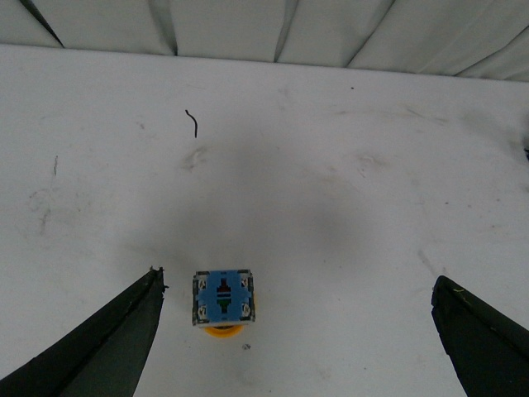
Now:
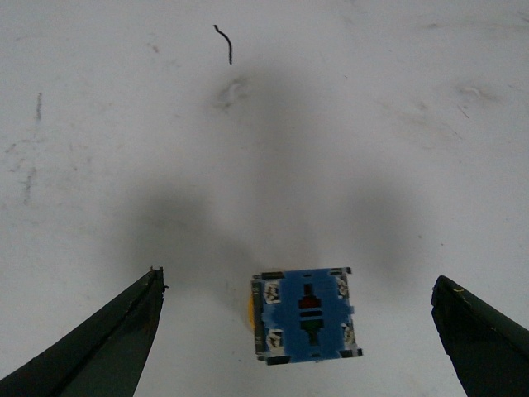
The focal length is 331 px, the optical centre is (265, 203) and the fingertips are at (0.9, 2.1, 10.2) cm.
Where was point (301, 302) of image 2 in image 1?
[218, 289]
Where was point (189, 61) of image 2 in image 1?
[166, 135]
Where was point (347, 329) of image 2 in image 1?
[246, 306]
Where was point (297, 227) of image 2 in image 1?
[236, 251]
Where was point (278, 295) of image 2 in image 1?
[205, 285]
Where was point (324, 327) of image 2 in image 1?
[231, 303]
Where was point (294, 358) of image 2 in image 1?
[212, 320]
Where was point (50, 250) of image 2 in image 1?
[56, 267]
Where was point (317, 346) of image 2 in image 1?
[226, 313]
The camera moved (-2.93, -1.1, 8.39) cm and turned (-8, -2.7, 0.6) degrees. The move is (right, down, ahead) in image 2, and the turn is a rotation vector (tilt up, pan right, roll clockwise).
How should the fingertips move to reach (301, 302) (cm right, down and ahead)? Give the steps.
In image 1: (218, 289)
Lens distortion: small
Without the rotation = (218, 289) rotated by (8, 2.7, -0.6) degrees = (235, 241)
Parallax in x = 235 - 301 = -66 px
Pixels from centre = 235 - 265 = -30 px
Depth = (focal length * move right - pixels from centre * move ahead) / parallax = (331 * (-2.93) - (-30) * 8.39) / (-66) = (-969.83 - (-251.7)) / (-66) = -718.13 / (-66) = 10.9 cm
Right of the camera = (x - centre x) * depth / focal length = (301 - 265) * 10.9 / 331 = 1.2 cm
Down from the camera = (y - centre y) * depth / focal length = (302 - 203) * 10.9 / 331 = 3.3 cm
Offset = (right, down, depth) - fingertips = (1.2, 3.3, 10.9) - (0.9, 2.1, 10.2) = (0.3, 1.2, 0.7) cm
Between the fingers? maybe
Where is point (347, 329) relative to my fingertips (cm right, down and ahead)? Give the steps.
In image 1: (246, 306)
Lens distortion: small
Without the rotation = (246, 306) rotated by (8, 2.7, -0.6) degrees = (263, 257)
Parallax in x = 263 - 347 = -84 px
Pixels from centre = 263 - 265 = -2 px
Depth = (focal length * move right - pixels from centre * move ahead) / parallax = (331 * (-2.93) - (-2) * 8.39) / (-84) = (-969.83 - (-16.78)) / (-84) = -953.05 / (-84) = 11.3 cm
Right of the camera = (x - centre x) * depth / focal length = (347 - 265) * 11.3 / 331 = 2.8 cm
Down from the camera = (y - centre y) * depth / focal length = (329 - 203) * 11.3 / 331 = 4.3 cm
Offset = (right, down, depth) - fingertips = (2.8, 4.3, 11.3) - (0.9, 2.1, 10.2) = (1.9, 2.2, 1.1) cm
Between the fingers? no
